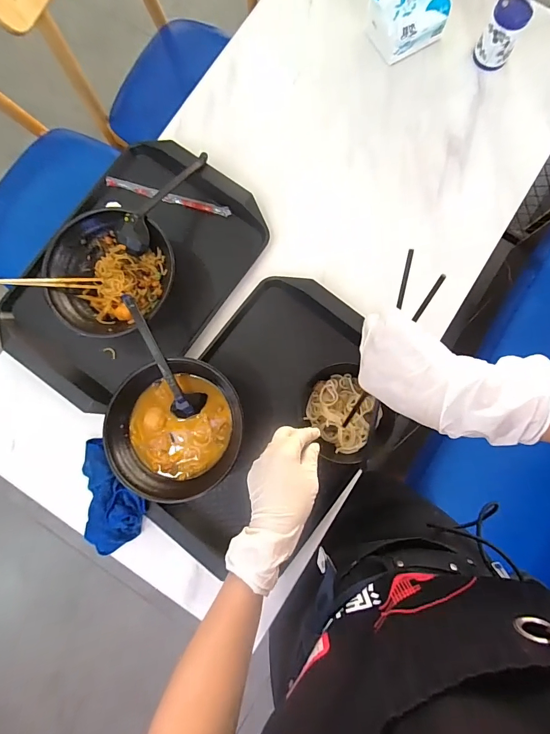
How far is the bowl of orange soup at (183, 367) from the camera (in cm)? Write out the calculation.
Edge pixels: (172, 358), (172, 504)
True size across the line of sight ≈ 20.9 cm
Apparent size = 504 - 358 = 146 px
Focal length ≈ 350 px
Distance from the camera = focal length · true size / apparent size = 350 · 20.9 / 146 = 50.1 cm
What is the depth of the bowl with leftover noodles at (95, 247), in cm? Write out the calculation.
Edge pixels: (40, 271), (174, 271)
True size across the line of sight ≈ 20.4 cm
Apparent size = 174 - 40 = 134 px
Distance from the camera = focal length · true size / apparent size = 350 · 20.4 / 134 = 53.3 cm
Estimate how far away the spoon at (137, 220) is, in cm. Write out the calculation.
Edge pixels: (202, 153), (133, 254)
True size across the line of sight ≈ 19.5 cm
Apparent size = √((202 - 133)² + (254 - 153)²) = 122 px
Distance from the camera = focal length · true size / apparent size = 350 · 19.5 / 122 = 55.9 cm
